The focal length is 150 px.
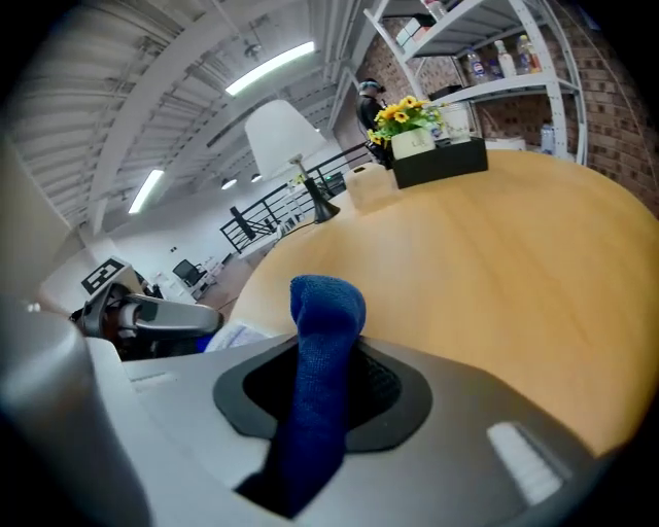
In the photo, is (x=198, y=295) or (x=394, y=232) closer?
(x=394, y=232)

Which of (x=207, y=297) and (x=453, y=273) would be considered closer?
(x=453, y=273)

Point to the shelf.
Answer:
(515, 91)

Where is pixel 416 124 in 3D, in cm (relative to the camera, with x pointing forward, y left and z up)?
(29.1, -23.0, 34.5)

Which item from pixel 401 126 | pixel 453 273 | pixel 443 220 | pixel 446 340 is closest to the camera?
pixel 446 340

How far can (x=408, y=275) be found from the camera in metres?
0.174

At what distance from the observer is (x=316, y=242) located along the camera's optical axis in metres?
0.380

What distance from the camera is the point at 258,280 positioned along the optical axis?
37.2 centimetres

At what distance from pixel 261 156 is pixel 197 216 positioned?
185.52 inches

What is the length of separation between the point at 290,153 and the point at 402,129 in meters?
0.320

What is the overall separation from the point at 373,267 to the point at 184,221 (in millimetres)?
4920

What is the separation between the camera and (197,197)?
3540 millimetres

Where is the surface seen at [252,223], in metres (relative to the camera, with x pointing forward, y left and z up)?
(3.512, 1.777, 0.846)

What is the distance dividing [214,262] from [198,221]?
127.4 centimetres

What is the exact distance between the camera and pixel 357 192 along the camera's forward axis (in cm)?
40.4

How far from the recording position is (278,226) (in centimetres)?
262.0

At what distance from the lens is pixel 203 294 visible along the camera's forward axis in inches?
120.09

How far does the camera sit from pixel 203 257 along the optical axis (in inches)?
136.24
